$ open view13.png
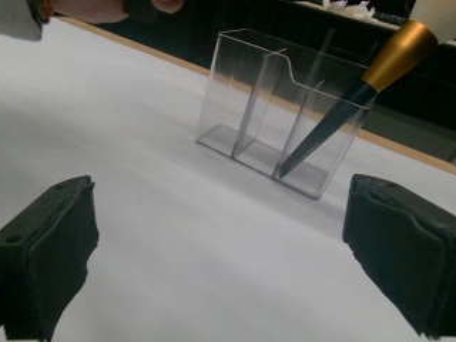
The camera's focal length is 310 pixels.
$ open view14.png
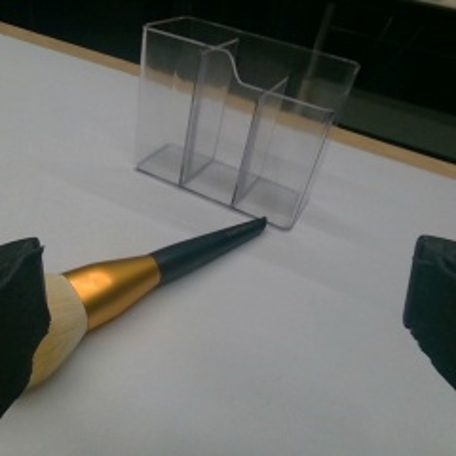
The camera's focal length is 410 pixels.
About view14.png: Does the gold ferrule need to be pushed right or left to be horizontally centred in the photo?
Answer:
Right.
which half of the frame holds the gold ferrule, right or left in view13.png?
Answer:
Right.
